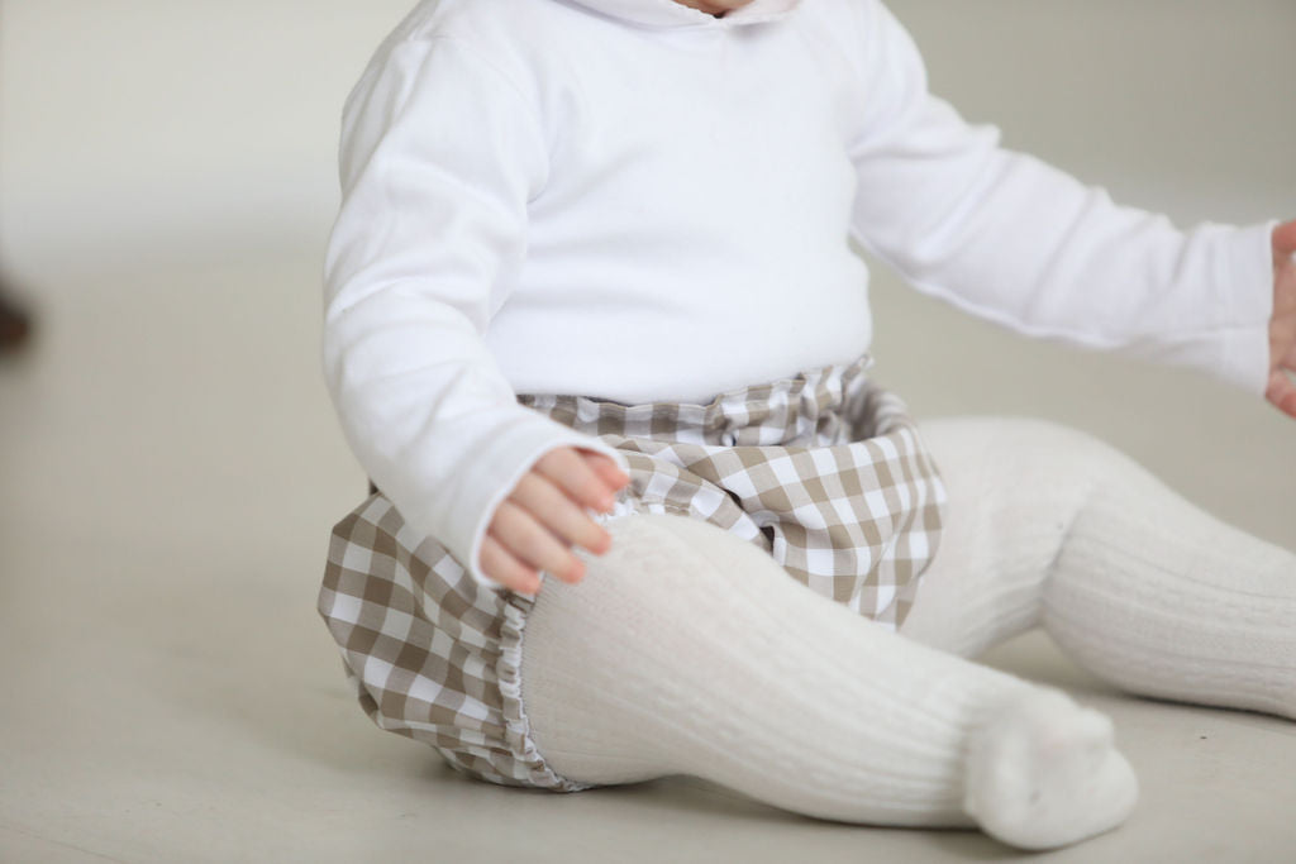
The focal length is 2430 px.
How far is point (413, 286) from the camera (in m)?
1.064
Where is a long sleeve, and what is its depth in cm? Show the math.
Location: (436, 286)
Edge pixels: (428, 42), (475, 578)
Span in pixels = √((475 − 428)² + (578 − 42)²) = 538 px
True span ≈ 23.7 cm
Distance from the camera = focal length × true span / span in pixels = 2430 × 23.7 / 538 = 107.0 cm
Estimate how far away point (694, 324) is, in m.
1.174
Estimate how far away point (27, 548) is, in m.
1.567
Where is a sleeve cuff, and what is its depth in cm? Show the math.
Location: (504, 481)
Edge pixels: (447, 548), (562, 425)
Span in pixels = √((562 − 447)² + (548 − 425)²) = 168 px
True span ≈ 6.8 cm
Distance from the camera = focal length × true span / span in pixels = 2430 × 6.8 / 168 = 98.4 cm
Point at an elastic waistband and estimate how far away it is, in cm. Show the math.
Location: (727, 413)
Edge pixels: (520, 401), (865, 399)
Span in pixels = √((865 − 520)² + (401 − 399)²) = 345 px
True span ≈ 16.8 cm
Distance from the camera = focal length × true span / span in pixels = 2430 × 16.8 / 345 = 118.3 cm
